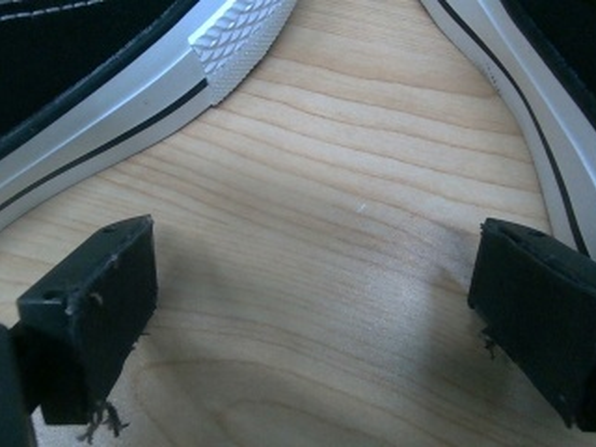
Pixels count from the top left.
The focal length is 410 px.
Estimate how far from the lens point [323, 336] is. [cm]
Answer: 10.0cm.
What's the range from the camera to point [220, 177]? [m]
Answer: 0.120m.
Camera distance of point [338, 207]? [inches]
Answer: 4.6in.
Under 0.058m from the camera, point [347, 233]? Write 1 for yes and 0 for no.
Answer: 0
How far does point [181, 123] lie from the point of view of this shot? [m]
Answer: 0.125m.
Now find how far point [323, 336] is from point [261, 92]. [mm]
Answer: 83mm.
